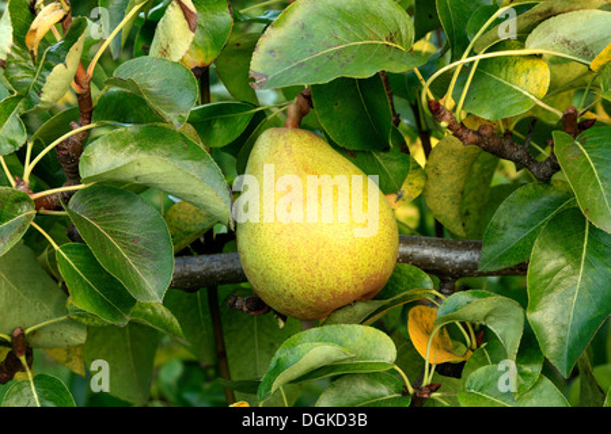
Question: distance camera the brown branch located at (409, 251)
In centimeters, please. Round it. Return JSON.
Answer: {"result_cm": 59}

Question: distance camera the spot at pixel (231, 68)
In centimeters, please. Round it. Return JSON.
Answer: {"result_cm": 62}

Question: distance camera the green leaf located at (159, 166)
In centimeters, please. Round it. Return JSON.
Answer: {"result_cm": 46}

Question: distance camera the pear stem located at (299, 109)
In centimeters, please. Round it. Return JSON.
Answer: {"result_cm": 55}

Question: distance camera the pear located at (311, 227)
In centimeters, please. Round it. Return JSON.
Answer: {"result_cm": 49}

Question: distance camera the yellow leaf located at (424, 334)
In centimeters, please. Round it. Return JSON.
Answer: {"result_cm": 53}

